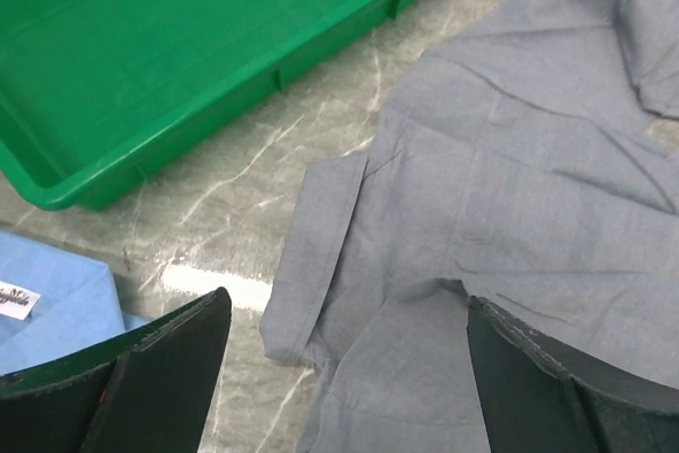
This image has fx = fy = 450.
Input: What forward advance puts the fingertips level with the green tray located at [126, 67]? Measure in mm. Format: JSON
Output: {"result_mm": 258}
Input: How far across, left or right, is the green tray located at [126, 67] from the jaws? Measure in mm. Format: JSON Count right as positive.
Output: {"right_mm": -190}
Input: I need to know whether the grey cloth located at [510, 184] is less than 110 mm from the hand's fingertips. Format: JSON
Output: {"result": false}
